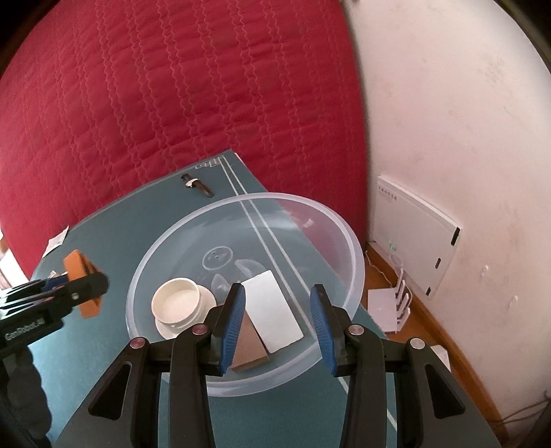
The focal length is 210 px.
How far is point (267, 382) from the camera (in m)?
0.100
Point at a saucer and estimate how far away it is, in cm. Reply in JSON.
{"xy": [209, 296], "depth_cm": 17.5}
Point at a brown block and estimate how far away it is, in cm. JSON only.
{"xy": [250, 348], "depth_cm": 13.5}
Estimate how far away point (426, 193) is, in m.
0.549
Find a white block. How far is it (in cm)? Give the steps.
Location: (274, 312)
Edges: (251, 320), (287, 302)
Size in the image = sqrt((287 - 251)^2 + (320 - 302)^2) = 40 px
Actual size ≈ 2.9 cm
Depth = focal length * actual size / size in the image = 210 * 2.9 / 40 = 15.2 cm
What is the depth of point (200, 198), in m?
0.371
